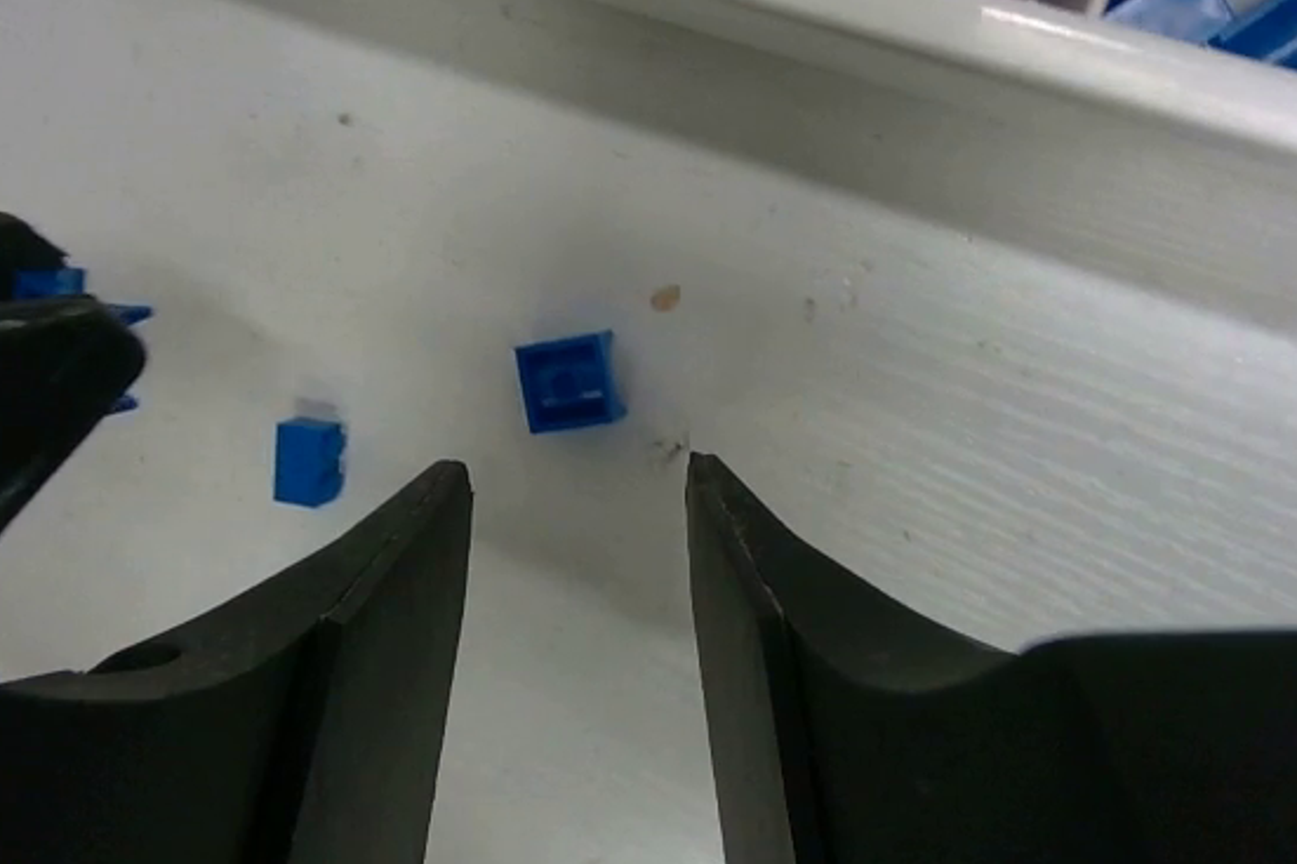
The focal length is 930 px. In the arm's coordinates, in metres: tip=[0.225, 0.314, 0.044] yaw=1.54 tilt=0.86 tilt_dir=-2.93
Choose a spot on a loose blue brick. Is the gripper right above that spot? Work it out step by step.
Loose blue brick: at (570, 380)
Spot straight below the gripper: (611, 458)
Offset right in the picture ≈ -0.004 m
Offset up in the picture ≈ 0.015 m
Picture right, in the arm's axes = (cos(yaw), sin(yaw)) = (cos(1.54), sin(1.54)) = (0.031, 1.000)
Picture up, in the arm's axes = (-sin(yaw), cos(yaw)) = (-1.000, 0.031)
Move = offset right × picture right + offset up × picture up = -0.004 × (0.031, 1.000) + 0.015 × (-1.000, 0.031) = (-0.015, -0.004) m
Goal = tip + move = (0.225, 0.314) + (-0.015, -0.004) = (0.210, 0.310) m
Distance to move = √((-0.015)² + (-0.004)²) = 0.016 m
Lined up (within 0.02 m)? 0.016 < 0.02, so yes
